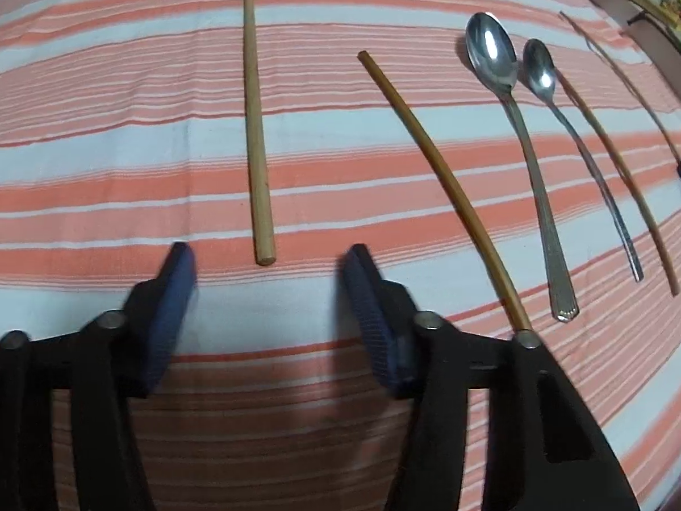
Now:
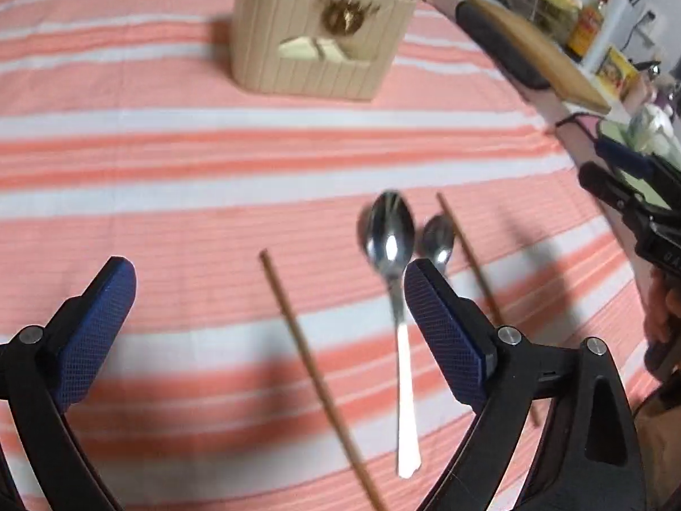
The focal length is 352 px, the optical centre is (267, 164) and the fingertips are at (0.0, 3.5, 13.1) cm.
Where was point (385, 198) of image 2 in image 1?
[480, 16]
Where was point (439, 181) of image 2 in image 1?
[527, 34]
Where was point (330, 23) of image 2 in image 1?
out of view
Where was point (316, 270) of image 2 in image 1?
[421, 73]
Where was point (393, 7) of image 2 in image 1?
out of view
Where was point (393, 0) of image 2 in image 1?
out of view
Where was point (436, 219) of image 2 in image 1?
[534, 42]
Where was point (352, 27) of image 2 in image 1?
out of view
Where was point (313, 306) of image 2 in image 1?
[425, 104]
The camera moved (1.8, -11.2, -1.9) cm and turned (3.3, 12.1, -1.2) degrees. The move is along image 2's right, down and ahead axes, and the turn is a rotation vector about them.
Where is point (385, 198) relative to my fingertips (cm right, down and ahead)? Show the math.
In image 1: (480, 16)
Lens distortion: too large to triangulate
Depth ~ 24.6 cm
Right of the camera ~ 8.6 cm
Down from the camera ~ 2.5 cm
Offset = (right, down, depth) - fingertips = (8.6, 2.5, 24.6) - (0.0, 3.5, 13.1) = (8.6, -1.0, 11.5) cm
If I closed now, would that point be between the fingertips? no
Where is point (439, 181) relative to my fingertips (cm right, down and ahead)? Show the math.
In image 1: (527, 34)
Lens distortion: too large to triangulate
Depth ~ 30.4 cm
Right of the camera ~ 16.2 cm
Down from the camera ~ 1.6 cm
Offset = (right, down, depth) - fingertips = (16.2, 1.6, 30.4) - (0.0, 3.5, 13.1) = (16.2, -1.9, 17.3) cm
If I closed now, would that point be between the fingertips? no
